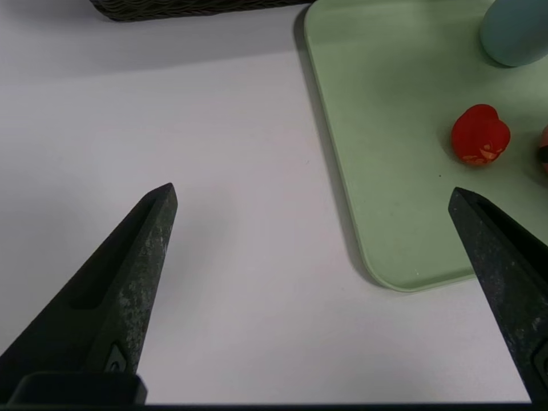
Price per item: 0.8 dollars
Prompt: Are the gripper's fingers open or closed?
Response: Open

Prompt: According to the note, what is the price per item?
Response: 0.8 dollars

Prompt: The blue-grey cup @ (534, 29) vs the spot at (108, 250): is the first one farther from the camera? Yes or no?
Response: Yes.

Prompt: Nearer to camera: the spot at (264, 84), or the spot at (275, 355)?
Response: The spot at (275, 355).

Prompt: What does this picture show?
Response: A gripper's two dark fingers reach over a white surface, with a pale green tray holding a small red object and a blue-grey item on the right, and the edge of a dark woven item at the top.

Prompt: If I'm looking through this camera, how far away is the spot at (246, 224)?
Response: About 28.8 cm.

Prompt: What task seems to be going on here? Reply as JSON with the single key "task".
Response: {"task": "picking up or placing small objects on a tabletop"}

